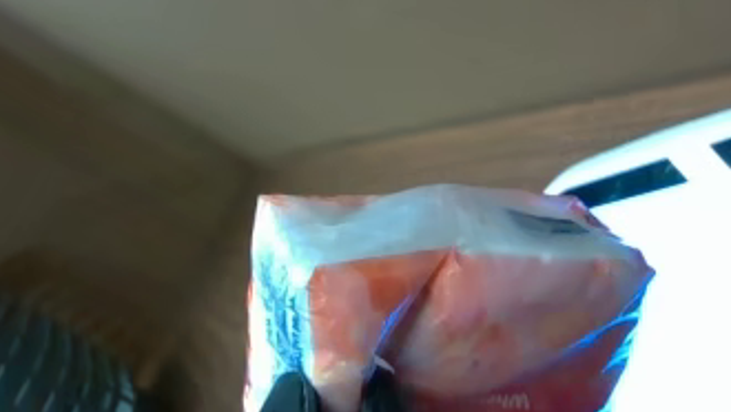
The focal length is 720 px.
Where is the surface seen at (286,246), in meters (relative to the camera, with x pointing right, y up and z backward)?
(-0.011, -0.005, -0.100)

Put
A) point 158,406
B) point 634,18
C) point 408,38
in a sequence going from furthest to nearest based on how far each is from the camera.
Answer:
point 158,406 > point 408,38 > point 634,18

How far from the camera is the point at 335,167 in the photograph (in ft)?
2.131

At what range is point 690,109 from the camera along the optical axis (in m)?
0.294

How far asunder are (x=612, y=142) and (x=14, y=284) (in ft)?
2.507

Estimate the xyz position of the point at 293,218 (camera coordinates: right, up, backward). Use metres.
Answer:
(-0.011, -0.002, -0.108)

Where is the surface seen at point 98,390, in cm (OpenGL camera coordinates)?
(-22.6, -15.5, -61.3)

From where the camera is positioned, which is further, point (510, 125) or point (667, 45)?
point (510, 125)

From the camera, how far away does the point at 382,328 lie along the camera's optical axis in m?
0.090

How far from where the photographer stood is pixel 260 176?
2.852 ft

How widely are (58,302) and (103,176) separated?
0.162 metres

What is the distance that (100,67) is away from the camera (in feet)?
2.740

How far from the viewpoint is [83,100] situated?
876 mm

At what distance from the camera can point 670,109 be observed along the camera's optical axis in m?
0.304

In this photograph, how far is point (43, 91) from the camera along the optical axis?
85.9 centimetres

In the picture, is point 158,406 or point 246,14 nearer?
point 246,14

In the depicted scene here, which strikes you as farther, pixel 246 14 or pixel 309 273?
pixel 246 14

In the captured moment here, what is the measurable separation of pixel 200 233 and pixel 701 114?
743 millimetres

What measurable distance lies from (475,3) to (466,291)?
256 millimetres

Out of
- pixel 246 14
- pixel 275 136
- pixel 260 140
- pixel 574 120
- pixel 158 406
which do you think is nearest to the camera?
pixel 574 120

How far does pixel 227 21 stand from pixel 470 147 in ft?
0.647

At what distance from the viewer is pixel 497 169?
1.320ft
